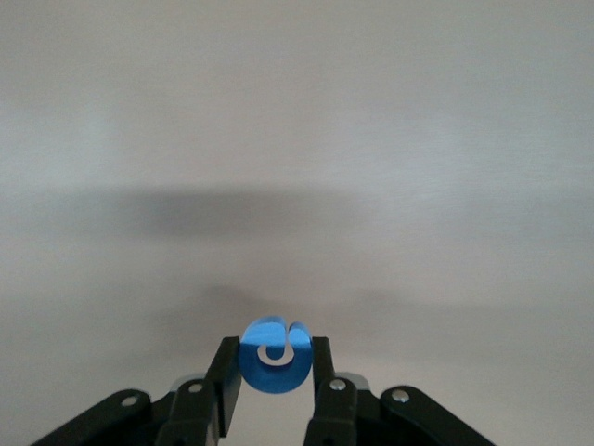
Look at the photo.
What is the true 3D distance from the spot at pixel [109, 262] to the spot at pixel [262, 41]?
Estimated: 6.7in.
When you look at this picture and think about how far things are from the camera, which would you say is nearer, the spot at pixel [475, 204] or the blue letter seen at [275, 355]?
Pretty sure it's the blue letter seen at [275, 355].
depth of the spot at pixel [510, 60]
The spot at pixel [510, 60] sits about 8.4in away.
